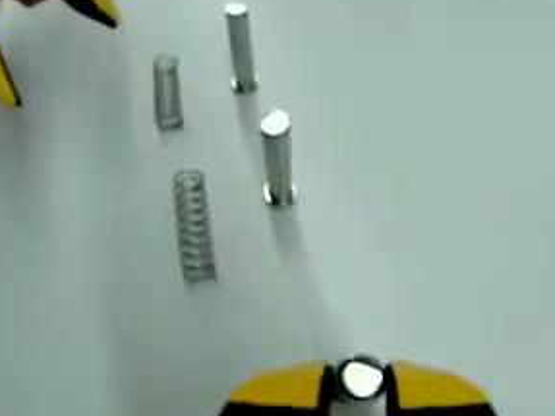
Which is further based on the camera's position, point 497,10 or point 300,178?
point 497,10

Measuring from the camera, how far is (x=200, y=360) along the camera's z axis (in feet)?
0.56

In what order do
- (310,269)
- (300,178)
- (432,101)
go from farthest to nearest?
(432,101), (300,178), (310,269)

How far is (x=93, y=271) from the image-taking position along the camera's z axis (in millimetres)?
190

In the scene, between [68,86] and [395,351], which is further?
[68,86]

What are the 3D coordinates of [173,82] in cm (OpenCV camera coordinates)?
(-6.7, -7.5, 23.9)

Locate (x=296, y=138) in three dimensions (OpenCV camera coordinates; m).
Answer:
(0.010, -0.038, 0.220)

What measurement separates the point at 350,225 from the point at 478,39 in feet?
0.60

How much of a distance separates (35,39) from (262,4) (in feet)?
0.65

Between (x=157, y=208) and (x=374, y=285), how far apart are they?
0.372 feet

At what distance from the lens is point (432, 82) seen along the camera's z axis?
0.23m

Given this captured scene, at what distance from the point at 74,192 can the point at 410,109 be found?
201 mm

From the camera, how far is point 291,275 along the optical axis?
0.18 m

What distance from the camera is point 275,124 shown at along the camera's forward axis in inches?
5.98

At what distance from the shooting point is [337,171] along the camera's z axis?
0.685 ft

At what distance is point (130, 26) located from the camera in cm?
27.7

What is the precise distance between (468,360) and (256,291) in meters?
0.10

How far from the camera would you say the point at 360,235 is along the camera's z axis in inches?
7.56

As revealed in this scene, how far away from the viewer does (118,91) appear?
24.4 cm

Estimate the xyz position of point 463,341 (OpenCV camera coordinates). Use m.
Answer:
(0.081, 0.062, 0.164)

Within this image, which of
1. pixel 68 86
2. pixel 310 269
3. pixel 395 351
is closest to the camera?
pixel 395 351

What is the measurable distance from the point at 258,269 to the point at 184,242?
0.04 metres

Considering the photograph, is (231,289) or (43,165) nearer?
(231,289)
